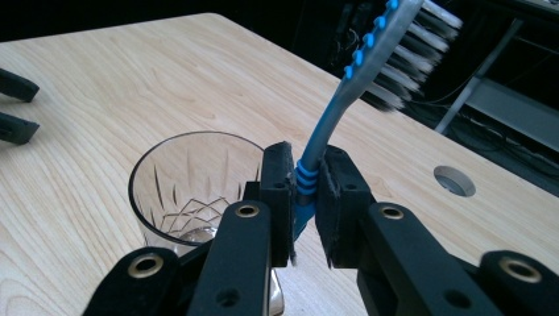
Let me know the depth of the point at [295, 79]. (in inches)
17.9 in
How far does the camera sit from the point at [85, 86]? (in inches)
13.7 in
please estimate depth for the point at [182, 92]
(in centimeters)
37.4 cm
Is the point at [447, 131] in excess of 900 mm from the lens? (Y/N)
Y
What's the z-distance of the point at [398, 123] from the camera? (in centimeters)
41.4 cm
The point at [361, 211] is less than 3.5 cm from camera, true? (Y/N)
N
